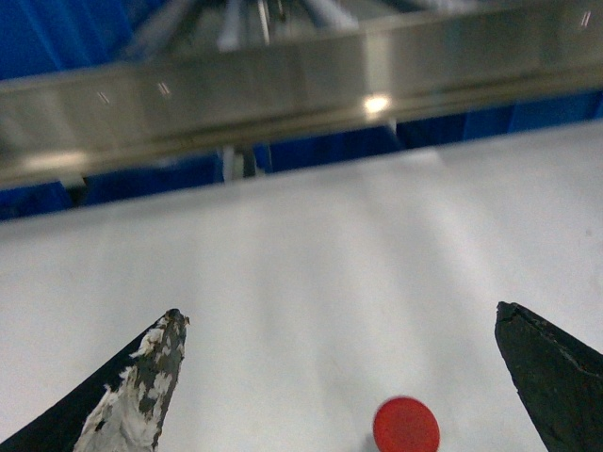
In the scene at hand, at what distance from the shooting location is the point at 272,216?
44.6cm

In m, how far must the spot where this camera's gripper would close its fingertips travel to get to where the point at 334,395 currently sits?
0.233

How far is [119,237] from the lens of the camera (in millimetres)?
450

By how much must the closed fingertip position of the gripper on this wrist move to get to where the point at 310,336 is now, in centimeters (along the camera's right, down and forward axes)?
(-0.9, 6.9, 24.2)

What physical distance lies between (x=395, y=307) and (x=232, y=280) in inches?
6.52

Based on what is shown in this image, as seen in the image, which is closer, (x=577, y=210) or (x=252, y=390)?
(x=252, y=390)

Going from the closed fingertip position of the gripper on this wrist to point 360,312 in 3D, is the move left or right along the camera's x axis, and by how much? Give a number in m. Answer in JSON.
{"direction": "right", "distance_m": 0.038}

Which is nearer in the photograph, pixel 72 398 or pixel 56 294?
pixel 72 398

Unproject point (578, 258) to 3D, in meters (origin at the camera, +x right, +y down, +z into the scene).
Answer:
(0.266, 0.023, 0.374)

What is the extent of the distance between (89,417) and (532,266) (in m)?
0.401

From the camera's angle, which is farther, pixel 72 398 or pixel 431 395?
pixel 431 395

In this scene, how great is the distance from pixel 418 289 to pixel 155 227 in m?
0.309

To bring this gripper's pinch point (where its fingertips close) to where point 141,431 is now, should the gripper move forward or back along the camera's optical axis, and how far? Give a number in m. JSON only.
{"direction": "back", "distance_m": 0.023}

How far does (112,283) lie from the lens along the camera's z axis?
406mm

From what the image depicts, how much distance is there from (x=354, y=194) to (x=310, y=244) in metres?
0.091

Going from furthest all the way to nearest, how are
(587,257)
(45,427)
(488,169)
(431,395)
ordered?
(488,169) > (587,257) > (431,395) > (45,427)

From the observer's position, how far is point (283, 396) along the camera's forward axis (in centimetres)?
31.0

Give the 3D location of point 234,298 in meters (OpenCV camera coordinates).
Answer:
(-0.076, 0.064, 0.377)

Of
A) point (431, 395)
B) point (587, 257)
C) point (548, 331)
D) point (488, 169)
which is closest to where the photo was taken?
point (548, 331)

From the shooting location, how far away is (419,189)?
1.491 feet

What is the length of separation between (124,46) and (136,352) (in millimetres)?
453

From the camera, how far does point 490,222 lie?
1.353 ft

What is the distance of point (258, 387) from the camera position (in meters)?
0.317

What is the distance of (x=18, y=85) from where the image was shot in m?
0.326

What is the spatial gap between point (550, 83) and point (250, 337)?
0.411 meters

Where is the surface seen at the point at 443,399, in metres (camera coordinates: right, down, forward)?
(0.104, 0.130, 0.296)

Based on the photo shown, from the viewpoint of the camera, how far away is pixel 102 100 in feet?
1.129
